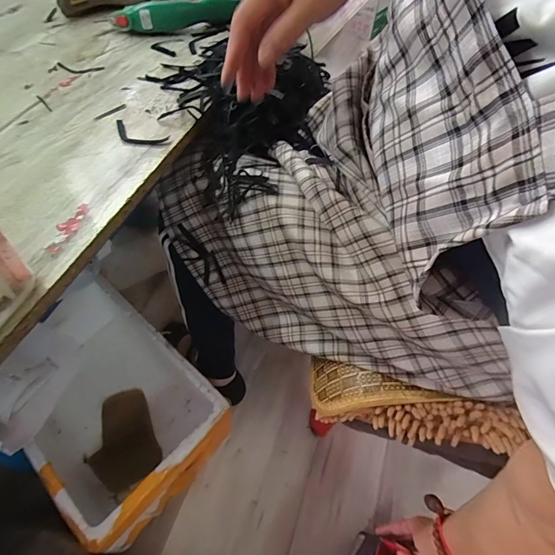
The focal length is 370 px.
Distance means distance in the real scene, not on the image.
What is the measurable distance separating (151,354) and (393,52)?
2.383ft

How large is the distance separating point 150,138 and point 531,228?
0.39m

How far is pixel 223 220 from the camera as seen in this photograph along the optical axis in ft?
1.48

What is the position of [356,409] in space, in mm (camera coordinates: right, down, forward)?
(83, 140, 408)

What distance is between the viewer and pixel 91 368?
77.9cm

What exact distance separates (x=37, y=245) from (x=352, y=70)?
1.145 ft

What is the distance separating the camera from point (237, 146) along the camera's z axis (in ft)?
1.50

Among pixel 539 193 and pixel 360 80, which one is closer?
pixel 539 193

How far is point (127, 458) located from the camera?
67.3 cm

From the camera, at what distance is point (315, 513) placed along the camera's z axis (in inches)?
26.26

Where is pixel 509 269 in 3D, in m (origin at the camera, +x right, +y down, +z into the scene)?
(0.108, -0.004, 0.180)

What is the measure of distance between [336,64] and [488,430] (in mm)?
506

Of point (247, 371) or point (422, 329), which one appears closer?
point (422, 329)

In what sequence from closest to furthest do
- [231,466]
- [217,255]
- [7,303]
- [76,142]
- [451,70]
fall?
[451,70] < [7,303] < [76,142] < [217,255] < [231,466]

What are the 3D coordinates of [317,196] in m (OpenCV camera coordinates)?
(0.039, -0.083, 0.374)

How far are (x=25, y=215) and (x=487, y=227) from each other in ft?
1.25

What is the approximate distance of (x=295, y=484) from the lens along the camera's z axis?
69.2 cm

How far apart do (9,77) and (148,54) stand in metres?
0.21

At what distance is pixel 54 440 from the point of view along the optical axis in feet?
2.26

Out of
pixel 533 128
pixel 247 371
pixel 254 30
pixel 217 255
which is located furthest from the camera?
pixel 247 371

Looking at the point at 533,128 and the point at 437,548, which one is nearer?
the point at 533,128

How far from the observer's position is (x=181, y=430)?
712 mm

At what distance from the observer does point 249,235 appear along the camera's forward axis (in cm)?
43.6
